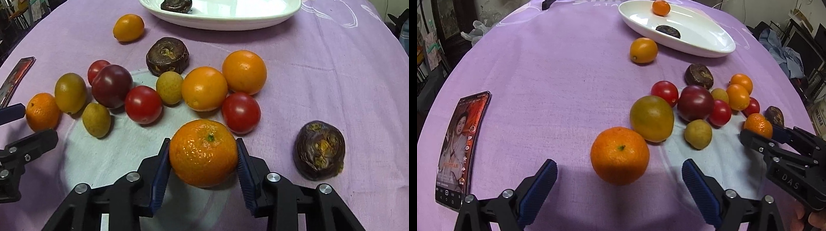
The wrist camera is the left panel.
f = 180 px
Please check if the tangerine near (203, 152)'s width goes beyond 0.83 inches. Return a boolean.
True
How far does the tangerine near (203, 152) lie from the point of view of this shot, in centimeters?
Its depth is about 9 centimeters.
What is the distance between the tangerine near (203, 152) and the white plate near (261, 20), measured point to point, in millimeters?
About 151 millimeters.
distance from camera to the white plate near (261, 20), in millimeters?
The white plate near (261, 20) sits about 174 millimeters away.
